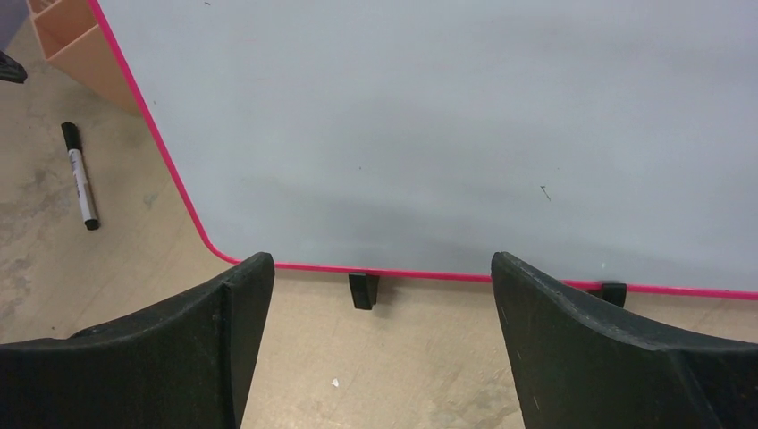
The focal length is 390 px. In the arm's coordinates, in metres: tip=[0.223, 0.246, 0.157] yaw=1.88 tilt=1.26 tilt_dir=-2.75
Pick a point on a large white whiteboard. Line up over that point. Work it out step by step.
Large white whiteboard: pixel (380, 125)
Where the gripper would land: (432, 308)
Error right in the image ≈ -0.010 m
Error up in the image ≈ 0.081 m
Image right, in the arm's axes = (cos(yaw), sin(yaw)) = (cos(1.88), sin(1.88)) = (-0.304, 0.953)
Image up, in the arm's axes = (-sin(yaw), cos(yaw)) = (-0.953, -0.304)
Move = error right × image right + error up × image up = -0.010 × (-0.304, 0.953) + 0.081 × (-0.953, -0.304) = (-0.074, -0.034) m
New position = tip + move = (0.223, 0.246) + (-0.074, -0.034) = (0.149, 0.212) m
Length of the move = √((-0.074)² + (-0.034)²) = 0.081 m
Already lined up (within 0.02 m)? 0.081 ≥ 0.02, so no
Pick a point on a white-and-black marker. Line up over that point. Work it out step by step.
White-and-black marker: pixel (70, 129)
Where the gripper would land: (432, 308)
Error right in the image ≈ -0.383 m
Error up in the image ≈ 0.198 m
Image right, in the arm's axes = (cos(yaw), sin(yaw)) = (cos(1.88), sin(1.88)) = (-0.304, 0.953)
Image up, in the arm's axes = (-sin(yaw), cos(yaw)) = (-0.953, -0.304)
Move = error right × image right + error up × image up = -0.383 × (-0.304, 0.953) + 0.198 × (-0.953, -0.304) = (-0.072, -0.425) m
New position = tip + move = (0.223, 0.246) + (-0.072, -0.425) = (0.151, -0.179) m
Length of the move = √((-0.072)² + (-0.425)²) = 0.431 m
Already lined up (within 0.02 m)? 0.431 ≥ 0.02, so no
